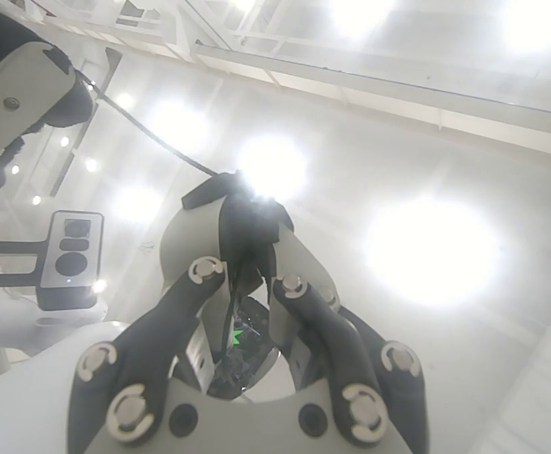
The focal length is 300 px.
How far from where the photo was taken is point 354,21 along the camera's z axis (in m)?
2.900

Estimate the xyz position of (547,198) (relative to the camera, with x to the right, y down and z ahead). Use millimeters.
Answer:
(1825, -205, 2152)

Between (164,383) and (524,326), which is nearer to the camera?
(164,383)

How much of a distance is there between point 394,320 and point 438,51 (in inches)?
90.36

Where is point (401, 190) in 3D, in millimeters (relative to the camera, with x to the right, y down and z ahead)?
(1060, -324, 2618)

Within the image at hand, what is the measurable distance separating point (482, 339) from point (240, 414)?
264.2 cm

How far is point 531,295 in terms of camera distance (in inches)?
81.80

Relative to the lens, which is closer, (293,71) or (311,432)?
(311,432)

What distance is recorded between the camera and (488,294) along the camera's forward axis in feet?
7.270

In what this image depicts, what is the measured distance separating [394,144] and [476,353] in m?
1.704

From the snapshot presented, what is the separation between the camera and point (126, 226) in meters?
4.230

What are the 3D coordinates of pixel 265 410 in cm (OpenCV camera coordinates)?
(-0.3, 4.0, 6.8)

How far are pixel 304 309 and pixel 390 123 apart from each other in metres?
2.920

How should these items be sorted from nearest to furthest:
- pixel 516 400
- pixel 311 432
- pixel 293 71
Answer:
pixel 311 432 → pixel 516 400 → pixel 293 71

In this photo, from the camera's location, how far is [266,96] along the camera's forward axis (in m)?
3.442

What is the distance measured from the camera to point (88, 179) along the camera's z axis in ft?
16.565

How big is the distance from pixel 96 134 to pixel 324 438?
638.0 cm

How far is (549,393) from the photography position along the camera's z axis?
176.2 cm

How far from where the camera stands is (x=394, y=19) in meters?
2.838

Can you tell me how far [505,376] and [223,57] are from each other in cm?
365.7

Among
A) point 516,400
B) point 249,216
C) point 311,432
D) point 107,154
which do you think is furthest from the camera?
point 107,154

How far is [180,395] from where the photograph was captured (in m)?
0.069

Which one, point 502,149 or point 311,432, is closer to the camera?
point 311,432
